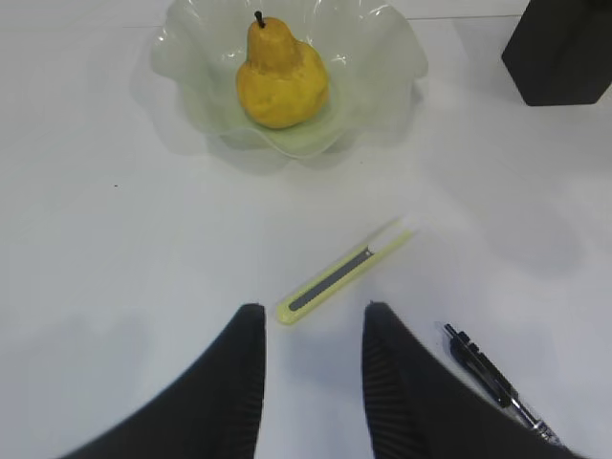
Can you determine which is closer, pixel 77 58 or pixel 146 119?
pixel 146 119

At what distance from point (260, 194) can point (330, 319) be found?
0.112m

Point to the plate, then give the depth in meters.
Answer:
(392,56), 0.404 meters

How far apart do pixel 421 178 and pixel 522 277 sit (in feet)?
0.352

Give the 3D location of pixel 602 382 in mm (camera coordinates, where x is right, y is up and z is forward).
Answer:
(192, -109, 307)

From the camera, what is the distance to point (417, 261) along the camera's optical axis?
345mm

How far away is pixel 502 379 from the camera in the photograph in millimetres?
294

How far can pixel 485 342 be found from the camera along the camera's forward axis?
315 mm

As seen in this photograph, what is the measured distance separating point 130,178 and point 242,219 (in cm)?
9.3

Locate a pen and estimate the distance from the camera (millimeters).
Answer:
(492, 378), 293 millimeters

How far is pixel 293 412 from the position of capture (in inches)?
11.08

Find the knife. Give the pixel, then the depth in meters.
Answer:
(345, 273), 0.325 meters

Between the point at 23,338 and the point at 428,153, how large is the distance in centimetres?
32.6

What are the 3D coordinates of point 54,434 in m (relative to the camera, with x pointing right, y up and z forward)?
(-0.141, -0.123, 0.265)

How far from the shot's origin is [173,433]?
0.066 metres

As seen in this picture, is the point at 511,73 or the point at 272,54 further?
the point at 511,73

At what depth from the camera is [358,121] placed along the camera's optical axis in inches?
16.05

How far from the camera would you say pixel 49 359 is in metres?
0.286

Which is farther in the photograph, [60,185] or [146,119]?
[146,119]

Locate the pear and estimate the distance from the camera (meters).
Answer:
[279,75], 0.353 meters

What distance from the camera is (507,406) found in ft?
0.949
